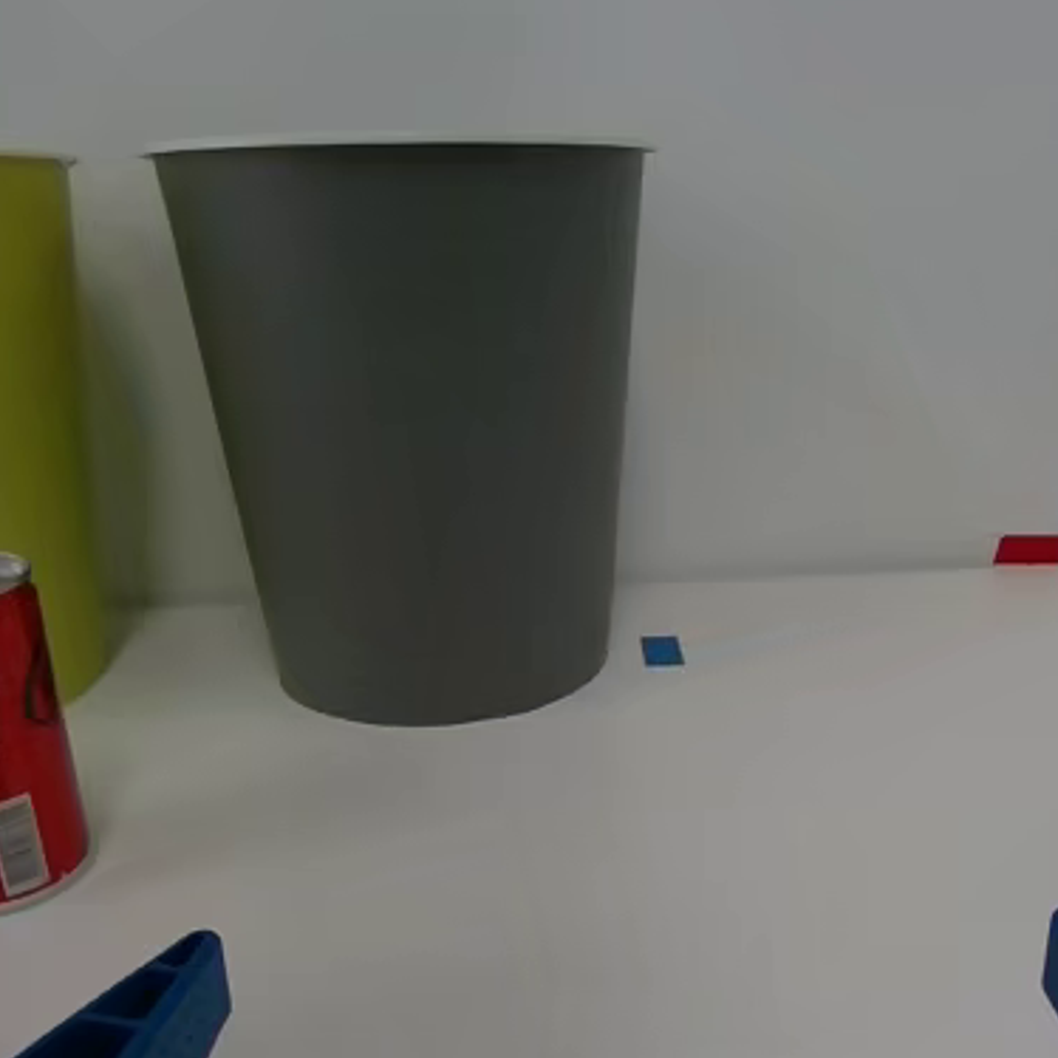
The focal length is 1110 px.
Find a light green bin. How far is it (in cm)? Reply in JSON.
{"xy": [15, 400], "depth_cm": 44.0}
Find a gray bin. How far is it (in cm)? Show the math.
Location: (420, 428)
Edges: (397, 142), (397, 725)
Size in pixels = 725 - 142 = 583 px
Actual size: about 22.7 cm
Depth = focal length * actual size / size in pixels = 1110 * 22.7 / 583 = 43.2 cm
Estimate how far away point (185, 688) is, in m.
0.51
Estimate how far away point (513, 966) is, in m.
0.32
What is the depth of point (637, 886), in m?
0.36
